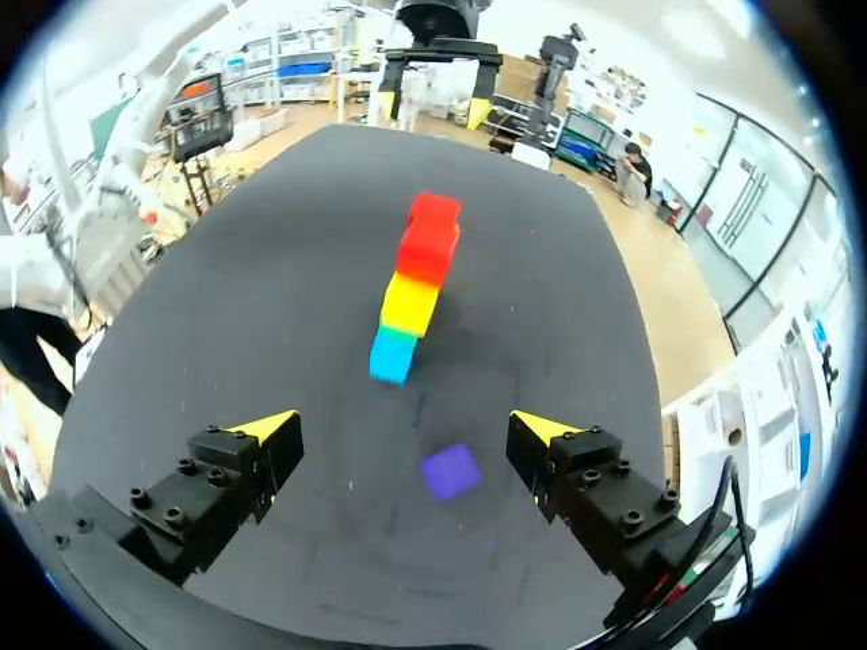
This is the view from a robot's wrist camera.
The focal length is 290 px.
[request] Ranking the objects by how close they appear to the image's bottom edge, closest first, does the purple cube at column 453, row 473 rank above the yellow cube at column 411, row 298?
[reply] yes
[request] If you cropped rows off the top of the photo one at a time, which of the purple cube at column 453, row 473 or the small matte blue cube at column 393, row 351 would disappear first?
[reply] the small matte blue cube
